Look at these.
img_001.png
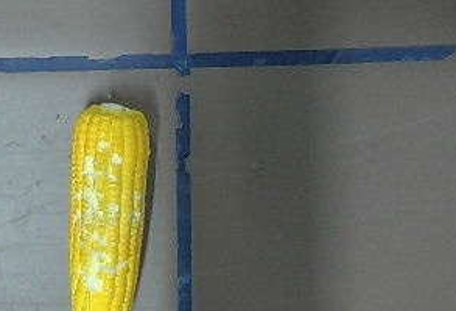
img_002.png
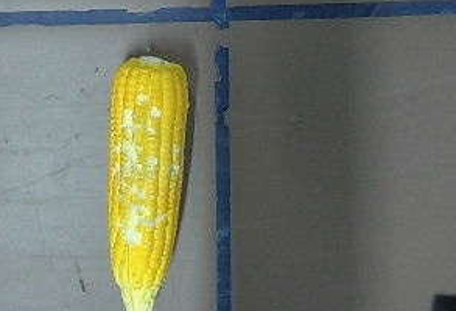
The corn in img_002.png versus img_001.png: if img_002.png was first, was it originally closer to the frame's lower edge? no
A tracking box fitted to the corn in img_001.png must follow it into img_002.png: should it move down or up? up
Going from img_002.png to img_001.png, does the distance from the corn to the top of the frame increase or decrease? increase
